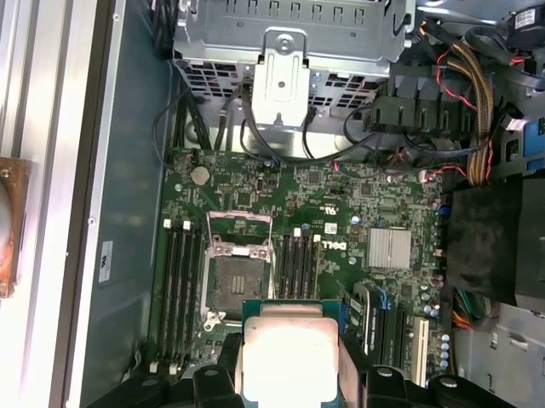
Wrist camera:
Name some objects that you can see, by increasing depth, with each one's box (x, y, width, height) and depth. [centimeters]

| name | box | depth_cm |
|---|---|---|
| black power supply cable | [242, 89, 134, 78] | 30.2 |
| silver heatsink | [368, 229, 43, 40] | 35.8 |
| green motherboard | [147, 150, 298, 235] | 36.6 |

